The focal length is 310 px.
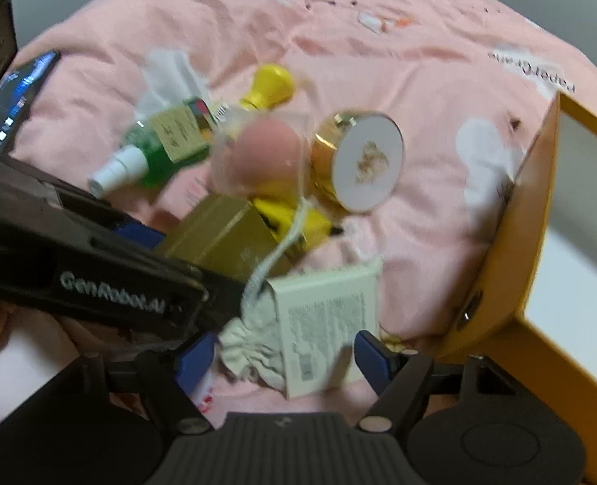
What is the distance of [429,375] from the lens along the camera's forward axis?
8.0 centimetres

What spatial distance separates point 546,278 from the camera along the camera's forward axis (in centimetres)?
19.6

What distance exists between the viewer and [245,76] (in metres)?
0.280

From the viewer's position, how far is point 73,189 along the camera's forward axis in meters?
0.137

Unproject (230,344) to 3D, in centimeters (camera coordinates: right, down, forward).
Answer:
(-3.5, 5.3, 15.3)

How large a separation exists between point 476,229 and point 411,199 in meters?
0.059

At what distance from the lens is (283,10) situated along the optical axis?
303 millimetres

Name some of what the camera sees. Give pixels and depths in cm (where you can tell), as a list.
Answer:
- white printed box (323, 323): 16.1 cm
- gold compact (366, 164): 20.5 cm
- grey drawstring pouch (248, 347): 15.7 cm
- lit phone (20, 94)

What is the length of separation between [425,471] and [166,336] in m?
0.079

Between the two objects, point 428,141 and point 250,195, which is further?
point 428,141

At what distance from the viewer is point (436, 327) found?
184 mm

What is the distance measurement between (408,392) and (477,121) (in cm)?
26.3

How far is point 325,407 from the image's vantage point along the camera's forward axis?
16.1 centimetres

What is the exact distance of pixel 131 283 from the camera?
0.073m

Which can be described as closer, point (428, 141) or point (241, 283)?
point (241, 283)

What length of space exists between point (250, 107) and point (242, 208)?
0.447 feet

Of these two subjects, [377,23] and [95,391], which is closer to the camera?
[95,391]

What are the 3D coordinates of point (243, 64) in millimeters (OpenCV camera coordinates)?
(-53, -181, 276)
